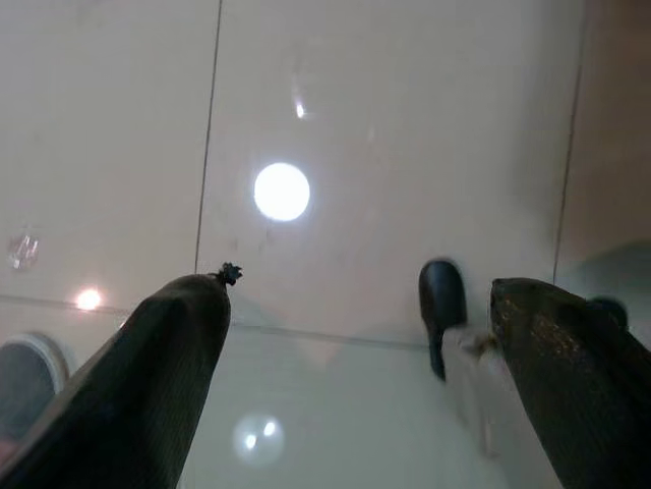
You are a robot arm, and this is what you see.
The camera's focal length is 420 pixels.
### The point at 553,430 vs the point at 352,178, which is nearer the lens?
The point at 553,430

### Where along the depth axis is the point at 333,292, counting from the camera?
About 67.5 centimetres

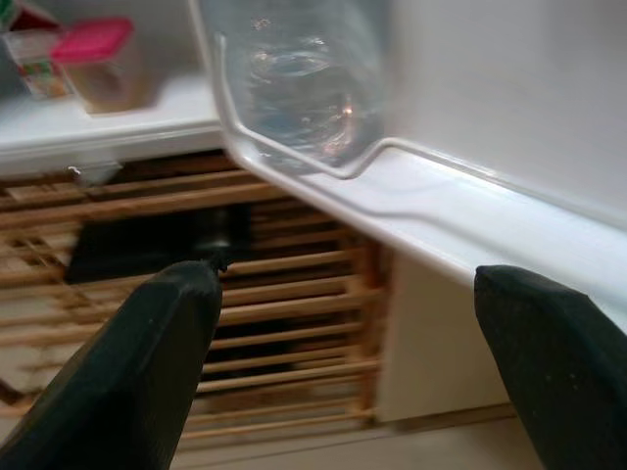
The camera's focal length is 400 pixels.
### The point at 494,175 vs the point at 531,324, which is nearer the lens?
The point at 531,324

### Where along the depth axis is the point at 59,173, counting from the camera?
About 40.9 centimetres

